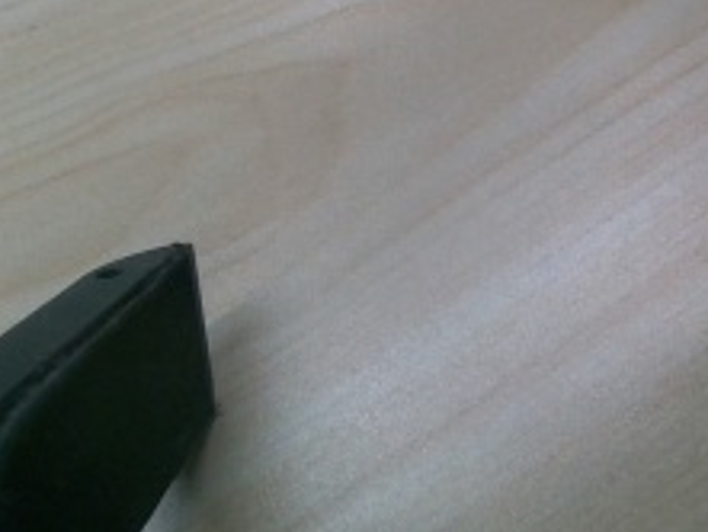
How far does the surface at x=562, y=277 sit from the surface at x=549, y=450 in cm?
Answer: 2.6 centimeters.
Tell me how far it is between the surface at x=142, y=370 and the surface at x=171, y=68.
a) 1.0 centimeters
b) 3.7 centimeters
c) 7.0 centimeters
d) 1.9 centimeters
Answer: c)
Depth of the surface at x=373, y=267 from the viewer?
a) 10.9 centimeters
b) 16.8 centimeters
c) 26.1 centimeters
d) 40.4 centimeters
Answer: a)
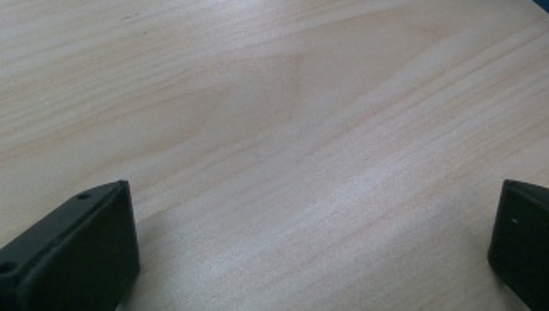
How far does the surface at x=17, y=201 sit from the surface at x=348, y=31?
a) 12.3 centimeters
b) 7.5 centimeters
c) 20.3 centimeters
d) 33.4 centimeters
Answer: a)
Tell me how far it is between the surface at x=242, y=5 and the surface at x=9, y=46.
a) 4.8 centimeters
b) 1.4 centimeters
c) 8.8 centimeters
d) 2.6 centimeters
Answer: c)
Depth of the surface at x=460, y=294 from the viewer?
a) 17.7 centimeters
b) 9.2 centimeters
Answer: b)
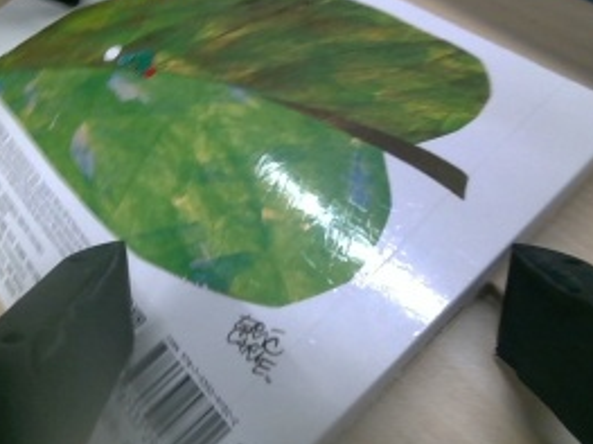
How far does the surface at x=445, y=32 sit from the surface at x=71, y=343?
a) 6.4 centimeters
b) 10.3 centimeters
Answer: b)
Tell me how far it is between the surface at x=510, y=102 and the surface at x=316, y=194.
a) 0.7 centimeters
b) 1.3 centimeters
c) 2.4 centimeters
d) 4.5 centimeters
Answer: d)
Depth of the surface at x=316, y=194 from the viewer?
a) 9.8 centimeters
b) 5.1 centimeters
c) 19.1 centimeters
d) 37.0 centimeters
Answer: a)
